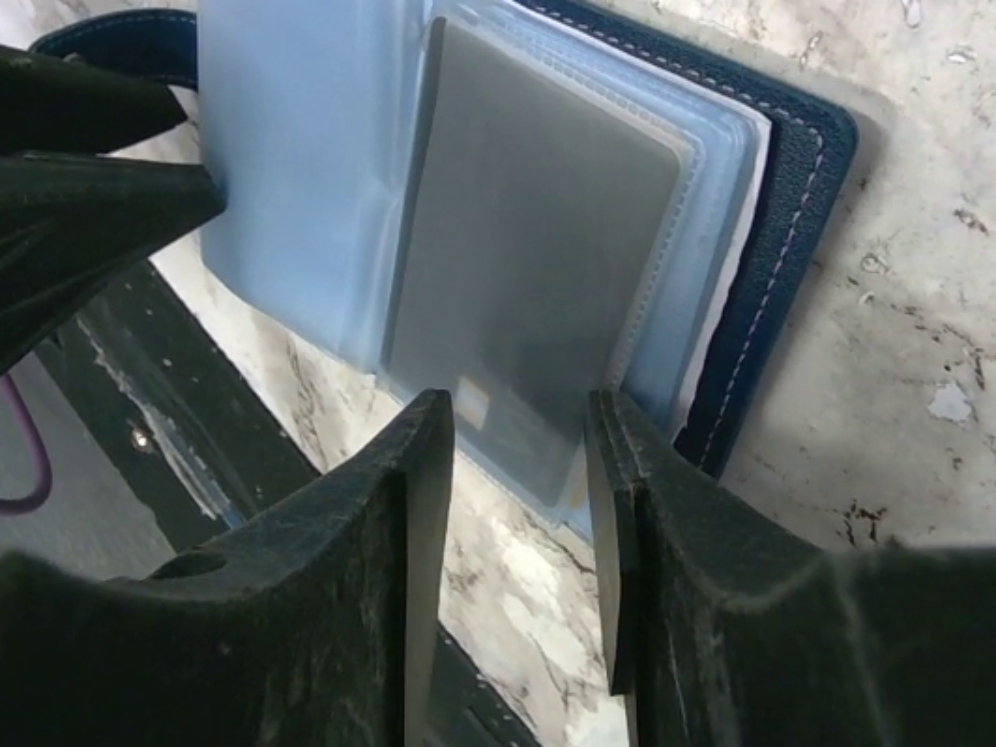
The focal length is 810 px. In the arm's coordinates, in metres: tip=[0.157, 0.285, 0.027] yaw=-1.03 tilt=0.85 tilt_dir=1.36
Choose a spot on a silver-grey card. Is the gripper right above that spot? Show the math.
Silver-grey card: at (538, 253)
Where the gripper would land: (555, 387)
Gap right in the image: about -0.003 m
Gap up in the image: about 0.026 m
Image right, in the arm's axes = (cos(yaw), sin(yaw)) = (cos(-1.03), sin(-1.03)) = (0.515, -0.857)
Image up, in the arm's axes = (-sin(yaw), cos(yaw)) = (0.857, 0.515)
Move = gap right * image right + gap up * image up = -0.003 * (0.515, -0.857) + 0.026 * (0.857, 0.515) = (0.021, 0.016) m
Goal = tip + move = (0.157, 0.285) + (0.021, 0.016) = (0.178, 0.301) m
Distance to move = sqrt(0.021^2 + 0.016^2) = 0.026 m
Lined up (within 0.02 m)? 0.026 >= 0.02, so no
